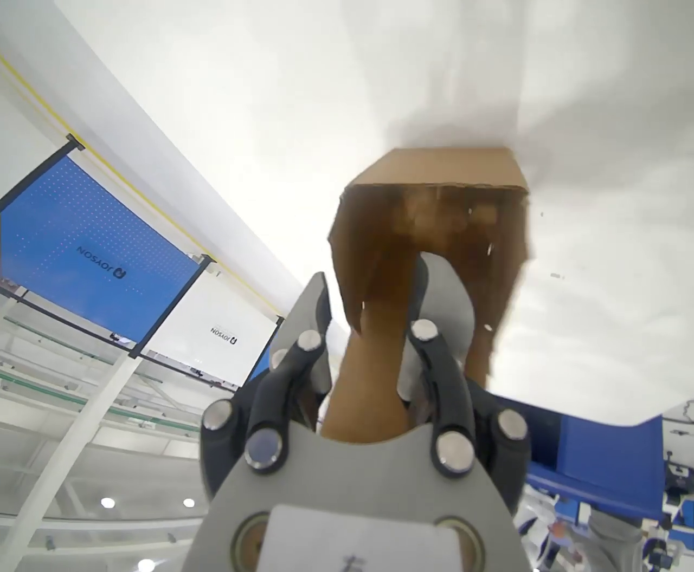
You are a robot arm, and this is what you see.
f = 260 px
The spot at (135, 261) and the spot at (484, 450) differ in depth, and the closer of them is the spot at (484, 450).
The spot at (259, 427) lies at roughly 6.2 centimetres from the camera.
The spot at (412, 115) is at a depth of 16.8 centimetres.
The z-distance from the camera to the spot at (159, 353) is 251.8 centimetres.
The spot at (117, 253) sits 214.6 centimetres from the camera.
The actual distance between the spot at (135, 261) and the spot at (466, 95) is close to 302.4 centimetres.
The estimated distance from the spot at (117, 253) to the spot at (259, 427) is 298.6 centimetres.
